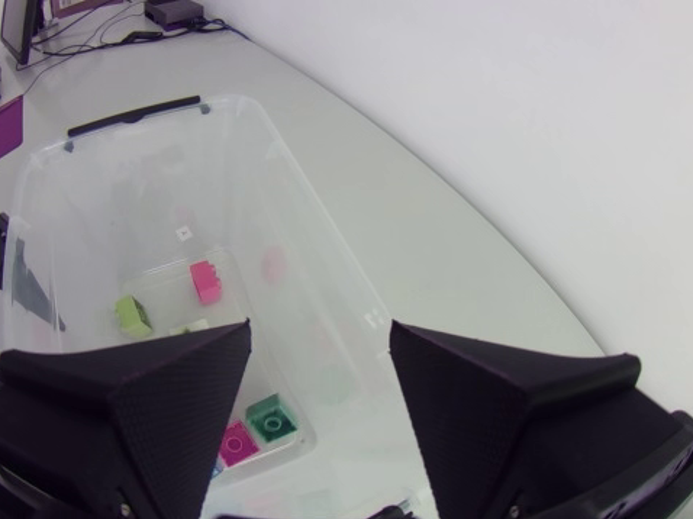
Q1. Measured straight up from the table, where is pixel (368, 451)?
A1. ~0.0 cm

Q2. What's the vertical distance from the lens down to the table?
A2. ~31.3 cm

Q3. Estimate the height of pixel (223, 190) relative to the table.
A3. ~9.2 cm

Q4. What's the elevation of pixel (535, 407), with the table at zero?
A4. ~26.7 cm

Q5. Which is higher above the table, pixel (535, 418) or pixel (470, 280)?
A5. Pixel (535, 418)

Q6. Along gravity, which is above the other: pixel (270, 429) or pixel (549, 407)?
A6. Pixel (549, 407)

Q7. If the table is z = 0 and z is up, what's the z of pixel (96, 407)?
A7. ~26.0 cm

